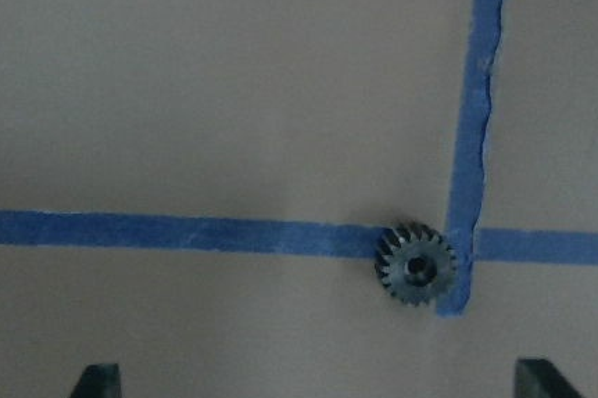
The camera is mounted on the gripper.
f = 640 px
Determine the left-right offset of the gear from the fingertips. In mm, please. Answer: Right by 31 millimetres.
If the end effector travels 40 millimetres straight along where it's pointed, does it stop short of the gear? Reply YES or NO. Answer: NO.
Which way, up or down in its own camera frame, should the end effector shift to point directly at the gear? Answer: Up.
